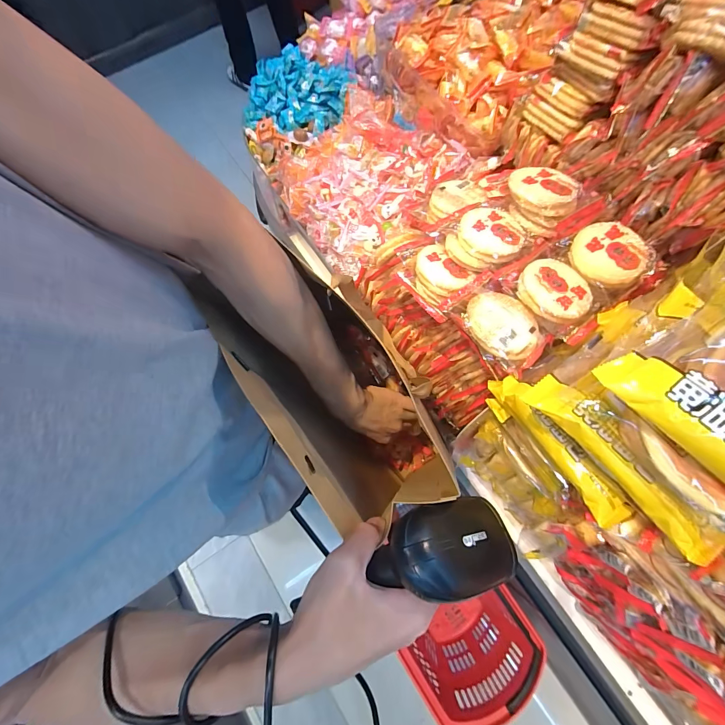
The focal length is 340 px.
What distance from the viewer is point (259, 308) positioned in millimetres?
300

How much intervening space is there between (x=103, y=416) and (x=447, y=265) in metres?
0.357

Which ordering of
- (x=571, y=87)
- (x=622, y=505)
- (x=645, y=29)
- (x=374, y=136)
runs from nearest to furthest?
(x=622, y=505) → (x=645, y=29) → (x=571, y=87) → (x=374, y=136)

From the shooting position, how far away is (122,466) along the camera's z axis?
0.739 feet

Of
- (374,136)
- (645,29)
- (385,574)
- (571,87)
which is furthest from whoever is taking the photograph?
(374,136)

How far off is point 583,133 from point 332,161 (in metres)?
0.386

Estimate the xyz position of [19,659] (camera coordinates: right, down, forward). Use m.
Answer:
(-0.215, 0.186, 0.210)

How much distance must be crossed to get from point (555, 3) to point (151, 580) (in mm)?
856

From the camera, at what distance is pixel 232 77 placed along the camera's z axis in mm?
2041

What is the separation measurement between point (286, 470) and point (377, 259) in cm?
33.0

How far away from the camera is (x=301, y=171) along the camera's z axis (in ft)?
2.019

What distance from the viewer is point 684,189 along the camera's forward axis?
1.051 ft

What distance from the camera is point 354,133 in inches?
22.54

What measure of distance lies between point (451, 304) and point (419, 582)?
24.7 cm

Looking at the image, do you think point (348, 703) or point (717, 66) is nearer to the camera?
point (717, 66)

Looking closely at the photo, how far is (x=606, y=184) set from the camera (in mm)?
382

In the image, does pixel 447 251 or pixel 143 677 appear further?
pixel 447 251

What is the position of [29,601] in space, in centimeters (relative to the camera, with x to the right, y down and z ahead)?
(-21.4, 15.4, 21.7)

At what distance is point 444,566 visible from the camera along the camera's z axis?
0.227 metres

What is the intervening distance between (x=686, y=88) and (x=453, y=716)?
1215 mm

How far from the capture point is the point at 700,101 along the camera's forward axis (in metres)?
0.290

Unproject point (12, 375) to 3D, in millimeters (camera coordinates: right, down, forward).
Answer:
(-167, 6, 161)

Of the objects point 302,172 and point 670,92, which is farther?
point 302,172
